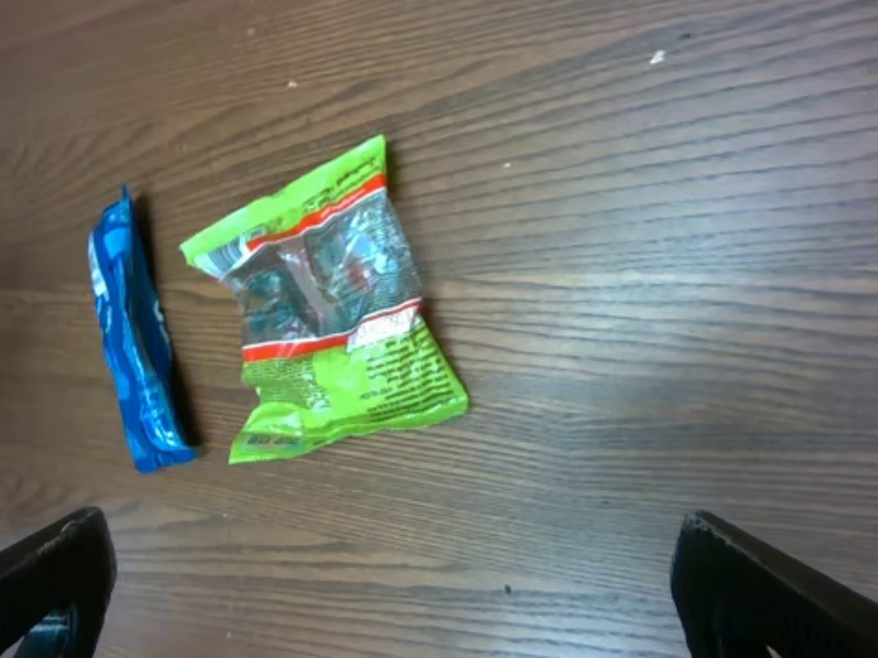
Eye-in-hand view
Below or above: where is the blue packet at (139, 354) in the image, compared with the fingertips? Above.
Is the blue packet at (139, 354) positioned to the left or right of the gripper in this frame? Left.
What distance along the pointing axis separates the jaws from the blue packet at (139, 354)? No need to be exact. 28 centimeters.
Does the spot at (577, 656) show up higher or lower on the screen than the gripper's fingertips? Lower.
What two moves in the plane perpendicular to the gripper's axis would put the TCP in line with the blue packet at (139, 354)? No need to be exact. Left: 17 centimeters, down: 11 centimeters.
